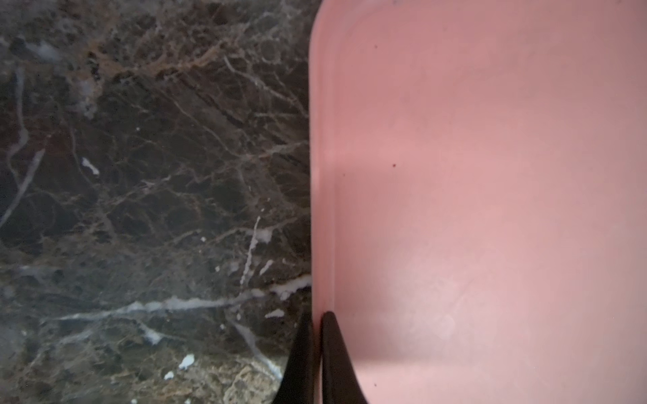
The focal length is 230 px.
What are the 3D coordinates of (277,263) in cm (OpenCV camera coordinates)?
(-1.8, 2.9, 10.3)

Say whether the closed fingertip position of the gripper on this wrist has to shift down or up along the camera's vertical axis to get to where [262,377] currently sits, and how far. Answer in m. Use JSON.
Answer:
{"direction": "down", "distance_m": 0.030}

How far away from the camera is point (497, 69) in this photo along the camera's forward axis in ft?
0.276

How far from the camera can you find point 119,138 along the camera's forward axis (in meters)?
0.102

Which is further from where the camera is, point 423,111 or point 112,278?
point 112,278

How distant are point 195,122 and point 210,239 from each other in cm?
4.9

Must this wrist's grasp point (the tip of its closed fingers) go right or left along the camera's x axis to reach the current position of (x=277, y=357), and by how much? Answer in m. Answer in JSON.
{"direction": "left", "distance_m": 0.018}

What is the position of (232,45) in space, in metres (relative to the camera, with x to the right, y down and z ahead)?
(-0.036, -0.059, 0.096)

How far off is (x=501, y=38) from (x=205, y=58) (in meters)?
0.117

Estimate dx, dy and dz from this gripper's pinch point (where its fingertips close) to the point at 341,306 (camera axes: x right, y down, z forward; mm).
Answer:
(11, -7, 2)

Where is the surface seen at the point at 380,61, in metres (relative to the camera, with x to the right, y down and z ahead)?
(0.025, -0.049, 0.088)

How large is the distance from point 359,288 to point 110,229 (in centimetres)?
11.6

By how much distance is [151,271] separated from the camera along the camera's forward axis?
0.106m

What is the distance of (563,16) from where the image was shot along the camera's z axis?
0.082m

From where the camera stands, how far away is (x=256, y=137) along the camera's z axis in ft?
0.324

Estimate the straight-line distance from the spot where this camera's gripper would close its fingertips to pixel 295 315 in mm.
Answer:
14

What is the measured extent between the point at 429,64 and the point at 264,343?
0.431ft

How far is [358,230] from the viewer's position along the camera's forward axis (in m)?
0.093

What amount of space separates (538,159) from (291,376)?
0.111 meters

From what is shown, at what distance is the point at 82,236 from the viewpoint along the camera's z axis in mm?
107

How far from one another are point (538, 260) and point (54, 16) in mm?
225

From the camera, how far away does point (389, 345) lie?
0.096 meters

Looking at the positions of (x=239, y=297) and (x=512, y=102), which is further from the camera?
(x=239, y=297)

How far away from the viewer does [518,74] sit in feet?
0.275
